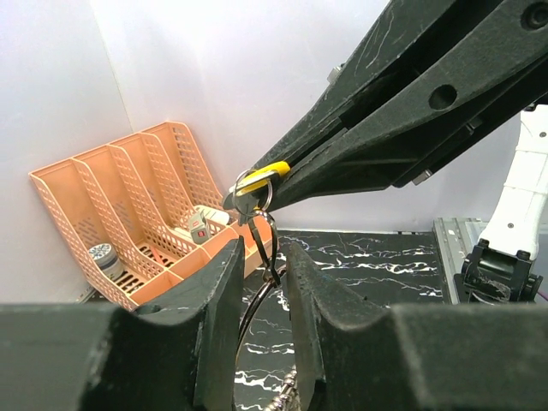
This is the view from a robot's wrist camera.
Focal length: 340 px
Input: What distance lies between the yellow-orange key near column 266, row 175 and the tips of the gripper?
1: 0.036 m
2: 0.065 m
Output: 1: 0.036 m
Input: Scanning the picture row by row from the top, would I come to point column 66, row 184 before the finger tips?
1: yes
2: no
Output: 1: yes
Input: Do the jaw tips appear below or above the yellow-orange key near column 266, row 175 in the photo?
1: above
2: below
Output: 2: below
